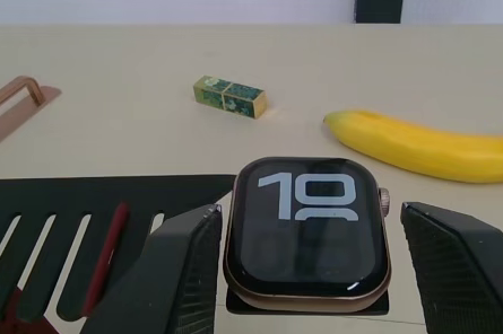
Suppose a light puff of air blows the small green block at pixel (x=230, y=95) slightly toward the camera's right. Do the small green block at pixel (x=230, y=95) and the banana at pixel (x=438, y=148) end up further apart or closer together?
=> closer together
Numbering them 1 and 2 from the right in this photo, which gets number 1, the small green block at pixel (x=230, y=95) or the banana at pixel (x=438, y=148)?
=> the banana
